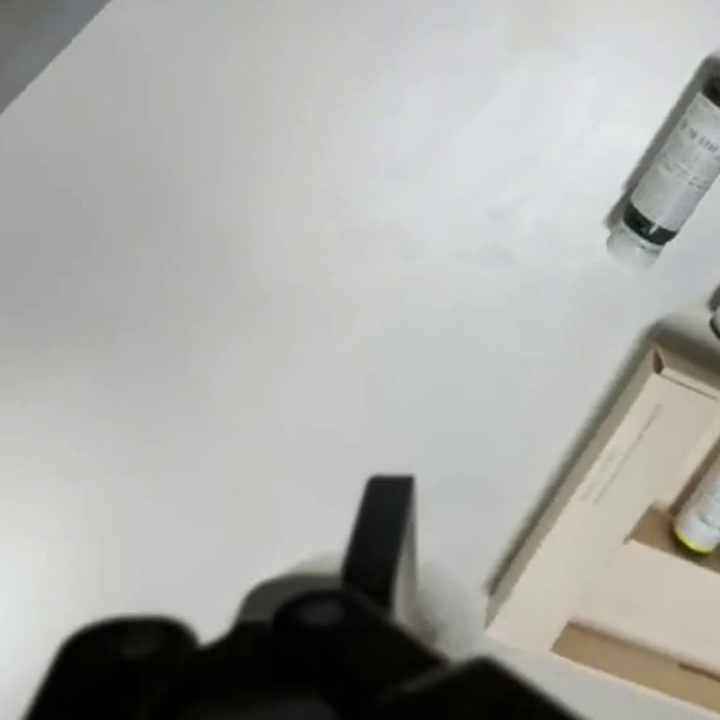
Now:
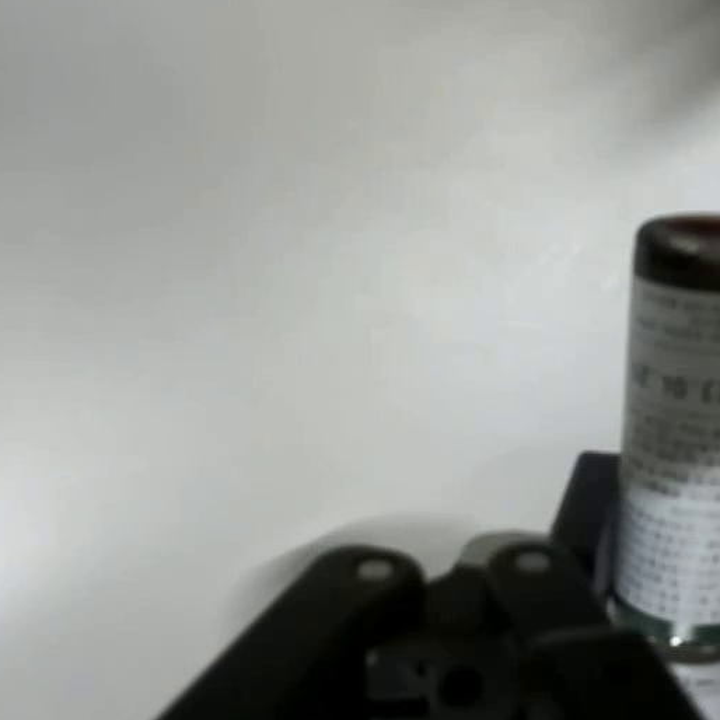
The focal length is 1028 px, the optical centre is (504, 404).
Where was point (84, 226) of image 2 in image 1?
[100, 400]
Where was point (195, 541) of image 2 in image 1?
[196, 586]
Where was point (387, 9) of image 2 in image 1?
[275, 261]
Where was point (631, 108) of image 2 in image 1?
[429, 298]
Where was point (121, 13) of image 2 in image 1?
[112, 279]
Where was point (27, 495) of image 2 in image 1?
[75, 573]
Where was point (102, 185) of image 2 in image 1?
[110, 375]
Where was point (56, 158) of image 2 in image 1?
[78, 363]
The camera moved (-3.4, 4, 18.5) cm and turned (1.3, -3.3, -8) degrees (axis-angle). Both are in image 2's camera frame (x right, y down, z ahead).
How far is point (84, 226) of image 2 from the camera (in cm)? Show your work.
Same point in image 1: (100, 400)
Lens distortion: small
With the camera's turn undone = (100, 400) rotated by (-1.3, 3.3, 8) degrees = (170, 372)
Shift in y = 372 − 226 = 146 px
Pixels from centre = 372 − 404 = -32 px
Depth = (focal length × move down − pixels from centre × move ahead) ÷ shift = (1028 × 4 − (-32) × 18.5) ÷ 146 = (4112 − (-592)) ÷ 146 = 4704 ÷ 146 = 32.2 cm
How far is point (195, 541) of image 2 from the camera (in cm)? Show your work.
Same point in image 1: (196, 586)
Lens distortion: small
With the camera's turn undone = (196, 586) rotated by (-1.3, 3.3, 8) degrees = (235, 567)
Shift in x = 235 − 195 = 40 px
Pixels from centre = 235 − 504 = -269 px
Depth = (focal length × move right − pixels from centre × move ahead) ÷ shift = (1028 × (-3.4) − (-269) × 18.5) ÷ 40 = (-3495.2 − (-4976.5)) ÷ 40 = 1481.3 ÷ 40 = 37.0 cm
